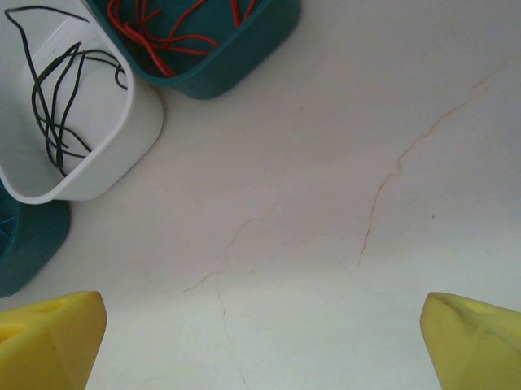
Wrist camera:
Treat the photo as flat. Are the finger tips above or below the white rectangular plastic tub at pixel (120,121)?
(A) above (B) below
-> B
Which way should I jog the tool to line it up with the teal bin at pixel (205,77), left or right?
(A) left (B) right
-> A
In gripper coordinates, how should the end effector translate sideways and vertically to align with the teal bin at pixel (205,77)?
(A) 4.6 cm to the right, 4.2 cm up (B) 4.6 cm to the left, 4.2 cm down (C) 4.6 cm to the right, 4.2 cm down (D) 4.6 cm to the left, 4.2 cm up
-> D
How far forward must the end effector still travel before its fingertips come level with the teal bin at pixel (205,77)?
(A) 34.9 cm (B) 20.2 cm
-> B
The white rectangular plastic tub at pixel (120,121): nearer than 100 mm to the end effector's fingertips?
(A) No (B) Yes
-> A
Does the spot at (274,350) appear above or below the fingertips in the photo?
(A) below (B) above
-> A
